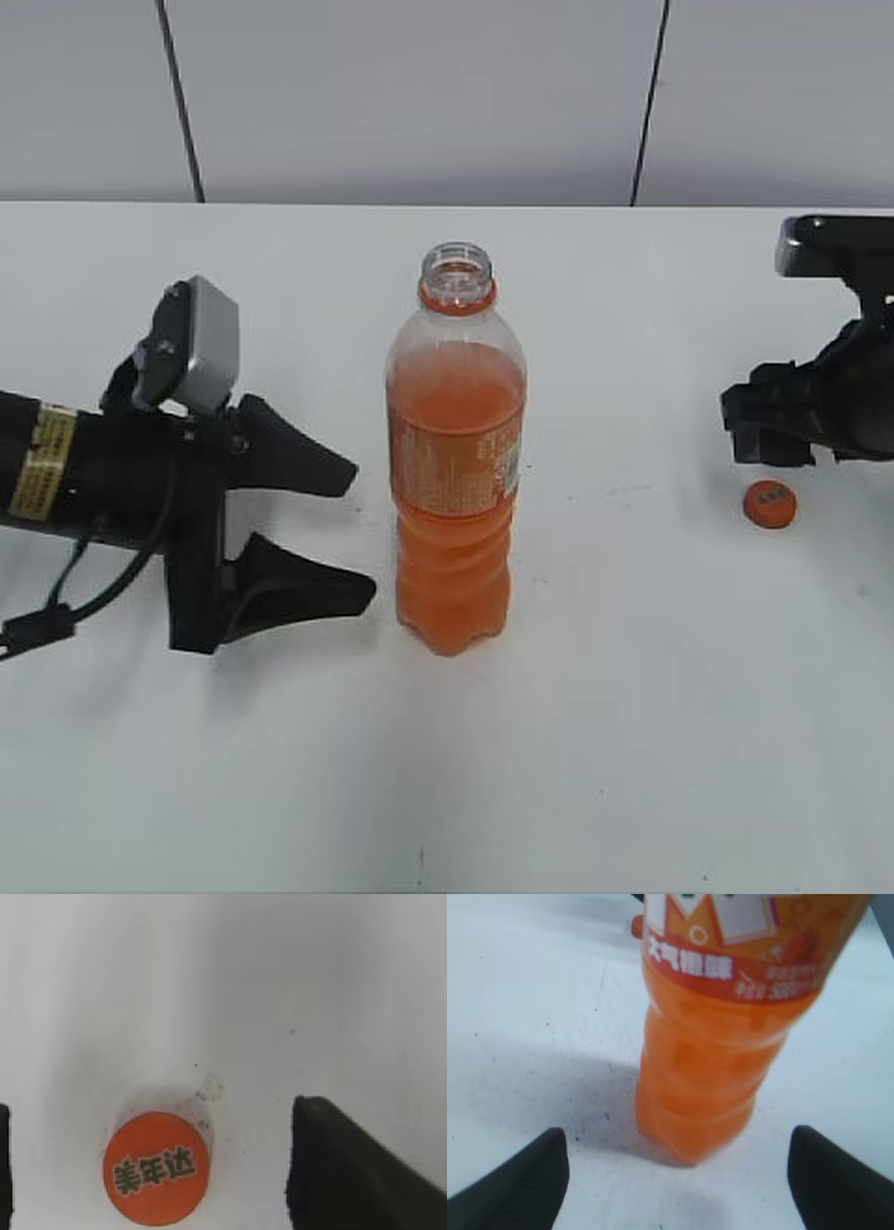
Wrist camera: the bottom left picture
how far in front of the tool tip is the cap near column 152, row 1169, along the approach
2.4cm.
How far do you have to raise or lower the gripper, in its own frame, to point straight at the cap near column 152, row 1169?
2.4cm down.
